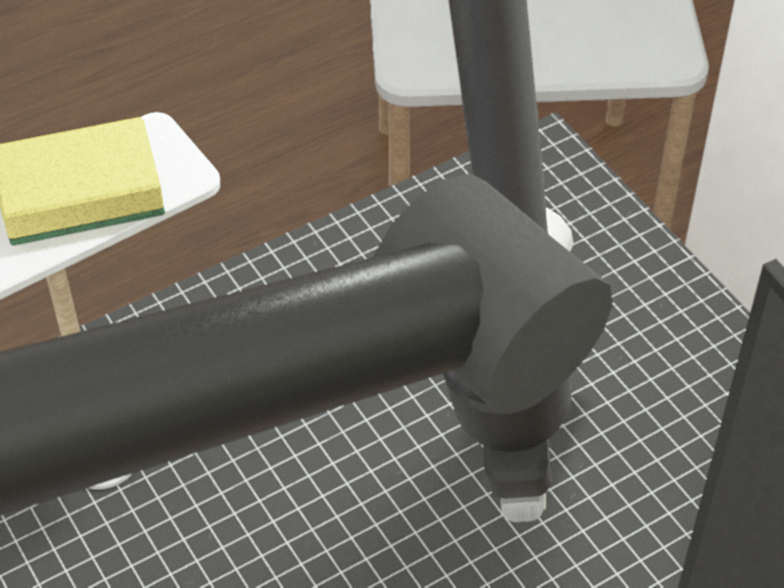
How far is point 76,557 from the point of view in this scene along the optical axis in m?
1.18

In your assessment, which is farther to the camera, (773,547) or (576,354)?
(773,547)

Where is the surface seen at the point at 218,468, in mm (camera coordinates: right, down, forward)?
(-130, 131, 1224)

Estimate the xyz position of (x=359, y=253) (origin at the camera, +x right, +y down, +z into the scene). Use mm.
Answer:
(-27, -34, 1360)

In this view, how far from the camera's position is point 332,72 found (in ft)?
9.24

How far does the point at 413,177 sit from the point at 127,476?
1.234ft

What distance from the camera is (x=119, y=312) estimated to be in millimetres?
1321

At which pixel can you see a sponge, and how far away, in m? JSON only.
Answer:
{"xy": [78, 181], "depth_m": 1.000}

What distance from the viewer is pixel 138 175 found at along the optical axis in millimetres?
1003

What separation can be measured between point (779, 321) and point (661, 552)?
422 mm

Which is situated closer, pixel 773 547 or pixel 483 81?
pixel 773 547

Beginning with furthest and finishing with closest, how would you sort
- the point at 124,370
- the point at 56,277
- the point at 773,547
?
the point at 56,277 > the point at 773,547 > the point at 124,370

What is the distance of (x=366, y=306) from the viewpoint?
65.2 centimetres

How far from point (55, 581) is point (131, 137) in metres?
0.34

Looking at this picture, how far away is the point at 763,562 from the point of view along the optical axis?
0.90 meters

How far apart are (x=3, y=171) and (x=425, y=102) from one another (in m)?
1.18

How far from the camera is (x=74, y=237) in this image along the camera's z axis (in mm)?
1009

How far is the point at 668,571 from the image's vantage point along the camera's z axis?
1.17 metres
